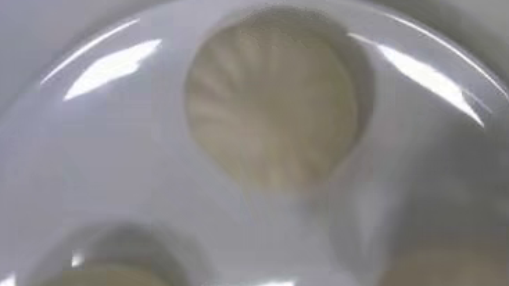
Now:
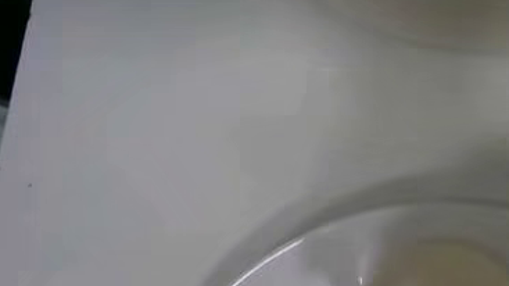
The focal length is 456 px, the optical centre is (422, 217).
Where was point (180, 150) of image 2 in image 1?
out of view
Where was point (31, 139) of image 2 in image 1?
out of view
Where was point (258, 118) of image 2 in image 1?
out of view
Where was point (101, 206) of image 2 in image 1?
out of view
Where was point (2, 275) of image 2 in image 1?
out of view
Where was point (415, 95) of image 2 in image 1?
out of view
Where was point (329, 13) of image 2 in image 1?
out of view
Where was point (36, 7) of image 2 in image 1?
out of view
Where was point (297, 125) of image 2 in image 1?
out of view
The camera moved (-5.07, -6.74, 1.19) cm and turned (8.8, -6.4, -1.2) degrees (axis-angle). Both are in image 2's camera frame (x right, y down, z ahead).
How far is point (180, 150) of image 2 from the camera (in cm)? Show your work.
Same point in image 1: out of view, so can't triangulate
Estimated depth ≈ 25.8 cm
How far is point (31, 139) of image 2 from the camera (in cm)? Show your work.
Same point in image 1: out of view, so can't triangulate
Estimated depth ≈ 26.3 cm
